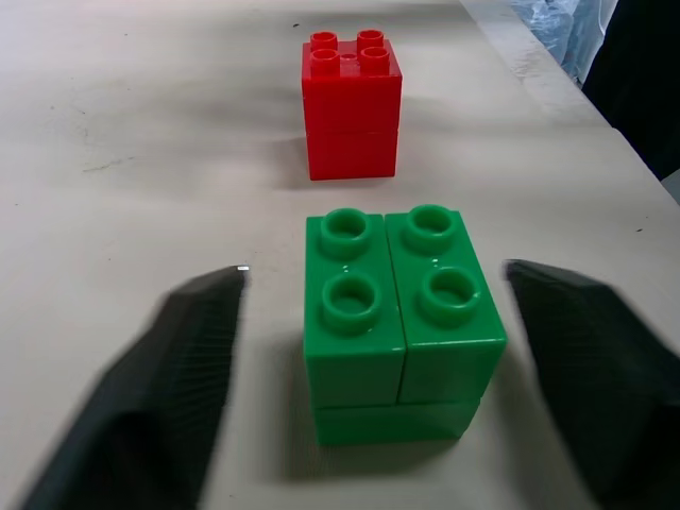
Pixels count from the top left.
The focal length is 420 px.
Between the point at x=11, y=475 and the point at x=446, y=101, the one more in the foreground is the point at x=11, y=475.
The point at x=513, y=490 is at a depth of 0.08 m.
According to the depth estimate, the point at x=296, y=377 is 0.10 m from the camera.
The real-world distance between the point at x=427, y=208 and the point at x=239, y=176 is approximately 0.09 m.
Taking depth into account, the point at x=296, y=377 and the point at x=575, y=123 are 0.16 m apart.
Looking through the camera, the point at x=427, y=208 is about 0.09 m away.
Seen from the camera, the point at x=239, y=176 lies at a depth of 0.15 m.
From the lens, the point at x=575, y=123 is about 0.17 m away.
